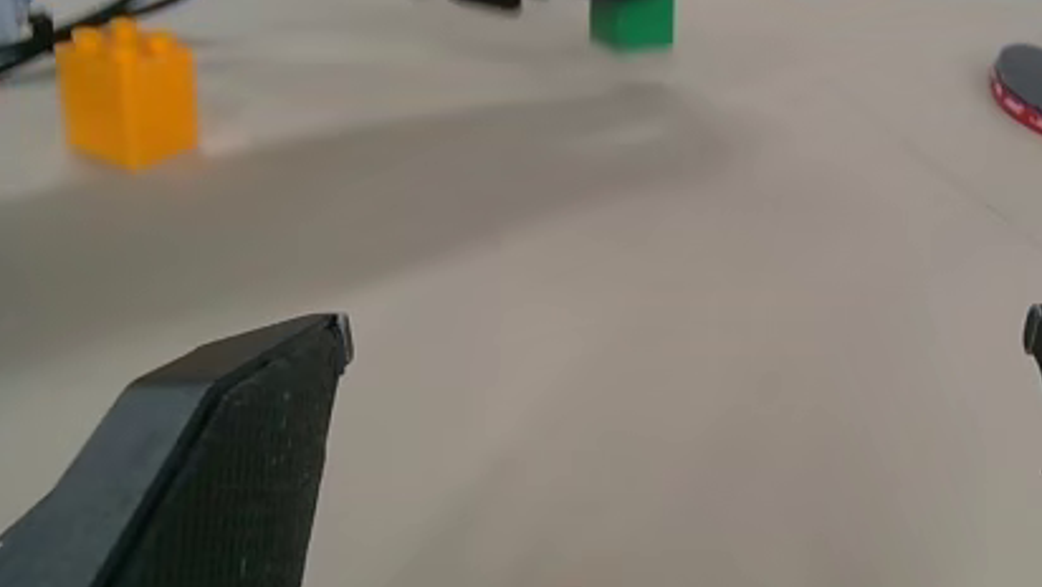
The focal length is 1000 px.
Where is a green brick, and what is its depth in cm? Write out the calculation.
Location: (625, 24)
Endpoints: (589, 24), (675, 15)
Span in the image = sqrt((675 - 589)^2 + (24 - 15)^2) = 86 px
True span: about 4.5 cm
Depth = focal length * true span / span in the image = 1000 * 4.5 / 86 = 52.3 cm
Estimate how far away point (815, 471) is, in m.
0.264
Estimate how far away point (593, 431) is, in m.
0.265
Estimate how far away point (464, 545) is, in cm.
22.4
